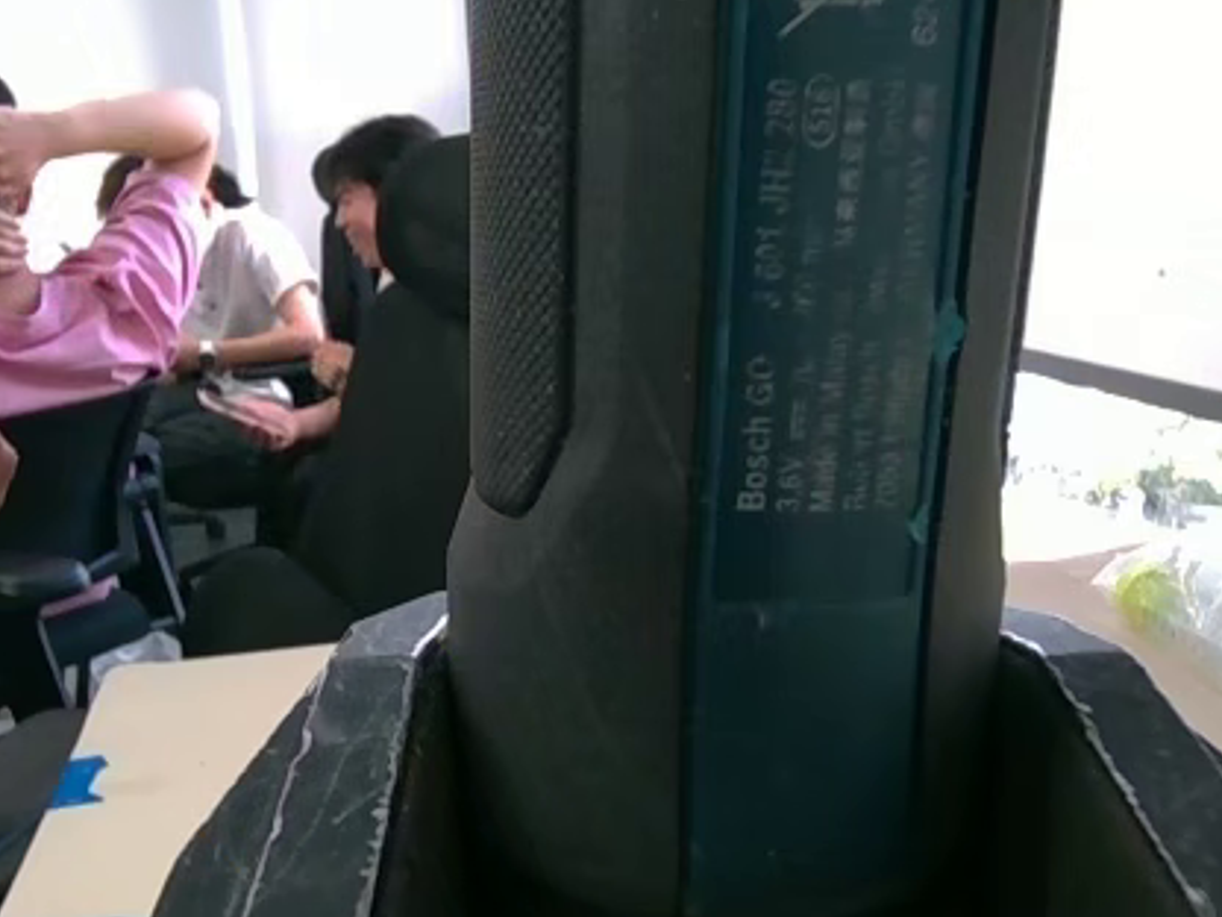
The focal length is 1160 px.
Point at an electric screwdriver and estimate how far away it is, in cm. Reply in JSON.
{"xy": [762, 19], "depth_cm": 5.7}
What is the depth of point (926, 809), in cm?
7.2
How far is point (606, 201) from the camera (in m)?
0.061
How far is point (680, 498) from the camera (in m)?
0.063
